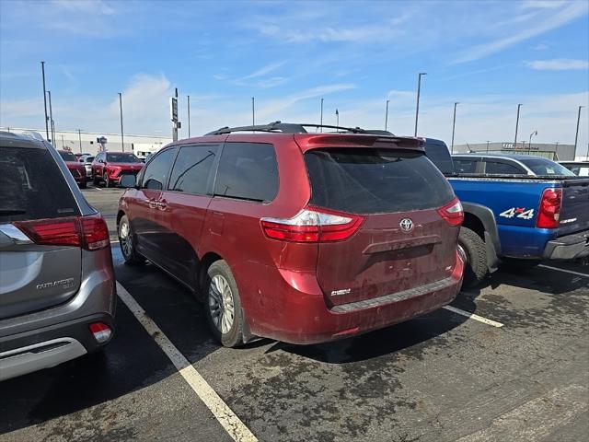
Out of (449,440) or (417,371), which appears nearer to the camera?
(449,440)

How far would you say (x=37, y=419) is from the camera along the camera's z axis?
2.67m

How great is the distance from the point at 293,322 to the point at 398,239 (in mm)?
970

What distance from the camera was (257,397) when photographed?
2.96 metres

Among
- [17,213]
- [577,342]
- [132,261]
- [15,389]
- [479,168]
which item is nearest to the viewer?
[17,213]

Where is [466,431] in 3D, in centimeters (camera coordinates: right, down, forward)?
(105, 129, 262)

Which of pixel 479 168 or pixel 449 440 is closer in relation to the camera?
pixel 449 440

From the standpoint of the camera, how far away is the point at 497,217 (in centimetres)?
512

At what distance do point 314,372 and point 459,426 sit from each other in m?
1.10

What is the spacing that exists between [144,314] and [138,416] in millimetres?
1781

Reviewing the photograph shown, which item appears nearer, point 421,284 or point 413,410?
point 413,410

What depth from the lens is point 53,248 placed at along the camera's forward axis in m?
2.47

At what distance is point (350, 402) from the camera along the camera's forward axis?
2912 millimetres

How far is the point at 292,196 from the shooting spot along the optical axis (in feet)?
9.48

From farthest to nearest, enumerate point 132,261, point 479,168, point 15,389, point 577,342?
point 479,168 > point 132,261 > point 577,342 > point 15,389

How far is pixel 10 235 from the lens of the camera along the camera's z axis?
231 cm

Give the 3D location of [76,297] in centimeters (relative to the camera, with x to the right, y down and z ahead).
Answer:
(-131, 46, 257)

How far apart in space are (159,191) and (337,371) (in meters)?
2.83

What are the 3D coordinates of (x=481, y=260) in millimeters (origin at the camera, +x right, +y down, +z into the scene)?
(2247, 469, 5121)

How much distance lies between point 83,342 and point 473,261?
4.33 metres

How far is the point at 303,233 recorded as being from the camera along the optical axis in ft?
9.01

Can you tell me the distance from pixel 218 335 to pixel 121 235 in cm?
350

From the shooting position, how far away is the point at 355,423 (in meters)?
2.69
